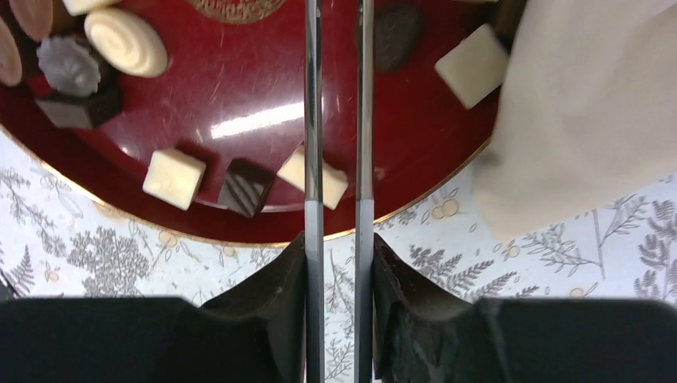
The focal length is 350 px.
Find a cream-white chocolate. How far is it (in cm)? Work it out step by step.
Pixel: (175, 173)
Edges: (149, 165), (197, 188)
Size in the image = sqrt((197 - 149)^2 + (188 - 165)^2) = 53 px
Actual size ≈ 2.8 cm
Depth = focal length * actual size / size in the image = 350 * 2.8 / 53 = 18.5 cm
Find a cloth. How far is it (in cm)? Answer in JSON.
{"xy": [583, 144], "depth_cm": 14.5}
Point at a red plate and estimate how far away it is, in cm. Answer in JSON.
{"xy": [229, 87], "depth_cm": 18.3}
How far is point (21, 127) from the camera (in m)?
0.18
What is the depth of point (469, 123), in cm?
17.1
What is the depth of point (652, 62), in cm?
13.7
